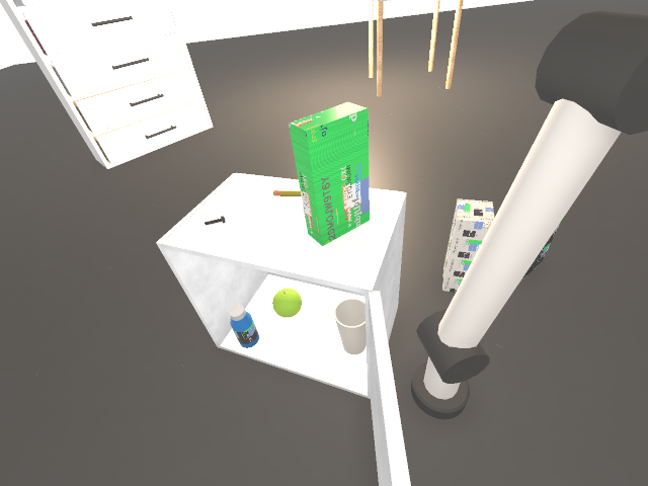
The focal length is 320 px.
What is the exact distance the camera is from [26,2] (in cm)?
101.1

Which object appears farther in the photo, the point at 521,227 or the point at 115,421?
the point at 115,421

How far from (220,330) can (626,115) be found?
685 millimetres

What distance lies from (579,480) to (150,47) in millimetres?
1846

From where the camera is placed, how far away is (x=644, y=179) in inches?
39.07

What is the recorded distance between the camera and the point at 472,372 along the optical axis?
464mm

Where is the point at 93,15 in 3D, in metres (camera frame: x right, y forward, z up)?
(-0.857, 1.207, 0.846)

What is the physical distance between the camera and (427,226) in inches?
36.68

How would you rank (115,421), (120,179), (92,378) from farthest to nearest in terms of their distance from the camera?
(120,179) → (92,378) → (115,421)

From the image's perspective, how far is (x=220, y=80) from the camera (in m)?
2.46

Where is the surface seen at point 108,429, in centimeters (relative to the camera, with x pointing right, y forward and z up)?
(-39.3, 59.3, -34.2)

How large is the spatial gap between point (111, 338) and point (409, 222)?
2.686ft

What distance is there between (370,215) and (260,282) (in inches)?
16.12

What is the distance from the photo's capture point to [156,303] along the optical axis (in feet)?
2.67

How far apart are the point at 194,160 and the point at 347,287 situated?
4.138 feet

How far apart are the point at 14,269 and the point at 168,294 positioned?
1.810 ft

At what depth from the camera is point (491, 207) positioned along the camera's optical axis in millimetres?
636

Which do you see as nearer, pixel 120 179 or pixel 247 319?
pixel 247 319

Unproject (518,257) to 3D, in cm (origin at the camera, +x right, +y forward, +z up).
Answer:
(20.5, 34.1, -1.5)

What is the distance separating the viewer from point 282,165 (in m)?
1.31

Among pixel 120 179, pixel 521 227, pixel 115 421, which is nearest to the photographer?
pixel 521 227

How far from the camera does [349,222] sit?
18.29 inches

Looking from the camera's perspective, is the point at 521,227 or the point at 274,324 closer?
the point at 521,227
